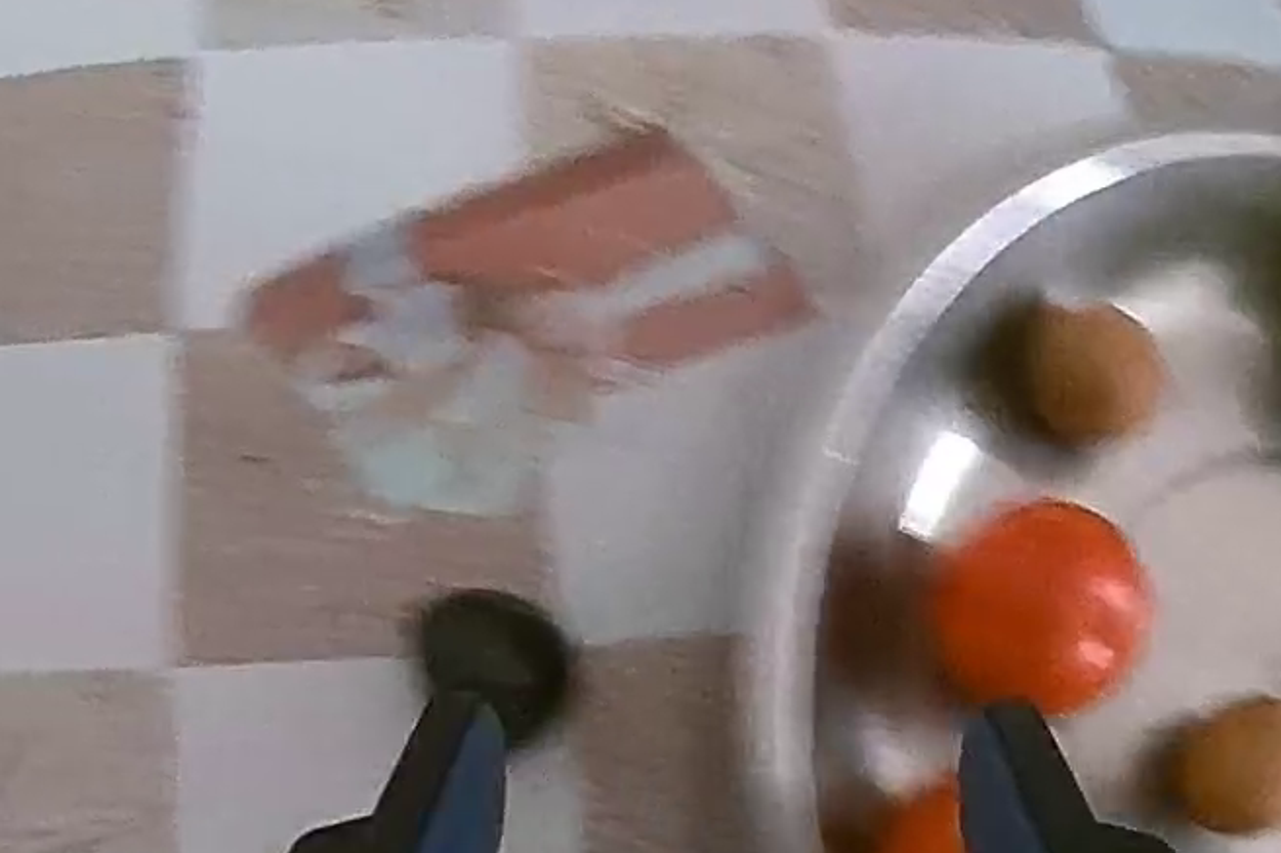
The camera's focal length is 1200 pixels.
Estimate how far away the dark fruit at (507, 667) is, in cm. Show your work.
Physical size ≈ 2.8 cm
Opposite edges: (417, 609), (571, 709)
Size in the image = √((571 - 417)² + (709 - 609)²) = 184 px
Depth = focal length · physical size / size in the image = 1200 · 2.8 / 184 = 18.3 cm
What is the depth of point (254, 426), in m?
0.201
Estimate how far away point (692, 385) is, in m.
0.217
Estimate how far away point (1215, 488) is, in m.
0.227
